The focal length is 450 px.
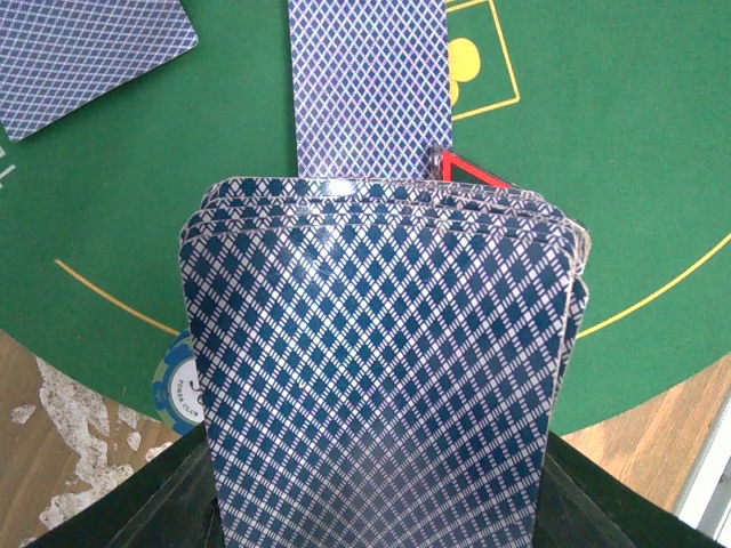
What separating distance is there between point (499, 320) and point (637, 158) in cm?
15.6

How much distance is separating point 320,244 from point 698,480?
20.9 centimetres

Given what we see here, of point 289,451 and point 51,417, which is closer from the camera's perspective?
point 289,451

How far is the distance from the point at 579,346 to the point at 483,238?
14.2 cm

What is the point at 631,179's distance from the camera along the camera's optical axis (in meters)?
0.179

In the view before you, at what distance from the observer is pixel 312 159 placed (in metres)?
0.171

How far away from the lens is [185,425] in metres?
0.171

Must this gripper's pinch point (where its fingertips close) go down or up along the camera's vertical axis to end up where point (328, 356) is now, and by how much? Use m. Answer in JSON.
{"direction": "up", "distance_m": 0.022}

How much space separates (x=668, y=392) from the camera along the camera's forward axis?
0.603 feet

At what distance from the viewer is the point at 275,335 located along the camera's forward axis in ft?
0.222

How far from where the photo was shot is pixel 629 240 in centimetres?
18.0

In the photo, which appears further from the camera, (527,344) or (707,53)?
(707,53)

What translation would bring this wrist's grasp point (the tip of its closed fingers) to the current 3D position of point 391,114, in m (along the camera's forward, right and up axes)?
(0.080, 0.010, 0.099)

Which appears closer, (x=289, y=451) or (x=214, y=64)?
(x=289, y=451)

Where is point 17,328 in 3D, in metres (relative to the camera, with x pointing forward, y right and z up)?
(0.181, -0.141, -0.020)

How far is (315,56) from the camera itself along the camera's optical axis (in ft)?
0.562

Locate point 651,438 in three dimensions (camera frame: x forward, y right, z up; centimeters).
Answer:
(18.4, 12.0, -6.7)

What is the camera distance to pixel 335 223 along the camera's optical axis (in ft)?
0.211

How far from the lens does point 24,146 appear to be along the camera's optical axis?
178 millimetres

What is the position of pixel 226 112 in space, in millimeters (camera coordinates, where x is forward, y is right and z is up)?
(178, -55, 66)

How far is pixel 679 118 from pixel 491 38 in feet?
0.269

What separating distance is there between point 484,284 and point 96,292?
0.171 meters

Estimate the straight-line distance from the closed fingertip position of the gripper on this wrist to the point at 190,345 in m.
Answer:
0.102

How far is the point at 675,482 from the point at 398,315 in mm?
190

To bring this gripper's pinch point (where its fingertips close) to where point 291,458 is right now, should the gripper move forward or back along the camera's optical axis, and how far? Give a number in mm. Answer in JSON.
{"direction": "back", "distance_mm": 21}
